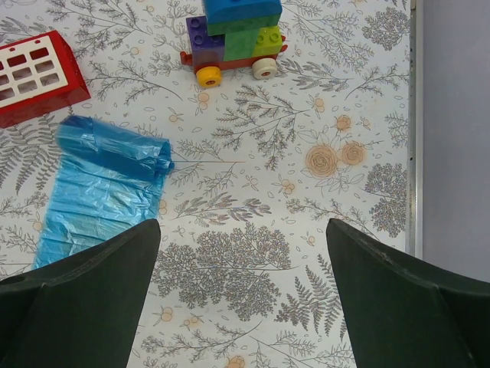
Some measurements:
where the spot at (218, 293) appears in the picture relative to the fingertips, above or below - below
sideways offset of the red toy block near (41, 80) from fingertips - left by 0.20 m
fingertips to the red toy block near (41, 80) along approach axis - 0.19 m
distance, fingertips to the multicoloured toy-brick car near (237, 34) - 0.20 m
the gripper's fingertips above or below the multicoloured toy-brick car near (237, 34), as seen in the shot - below
